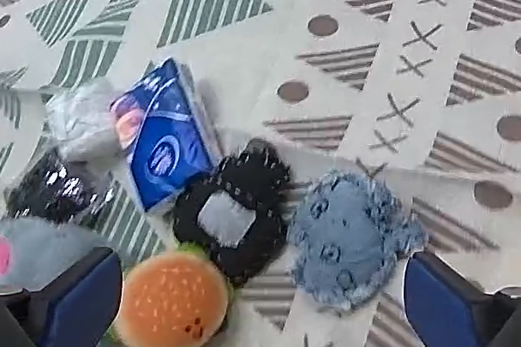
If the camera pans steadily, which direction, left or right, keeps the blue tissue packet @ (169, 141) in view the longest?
left

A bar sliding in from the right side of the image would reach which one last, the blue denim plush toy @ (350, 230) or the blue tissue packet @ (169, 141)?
the blue tissue packet

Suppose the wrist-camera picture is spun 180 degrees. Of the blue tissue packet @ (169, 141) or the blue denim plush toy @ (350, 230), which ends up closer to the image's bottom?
the blue tissue packet

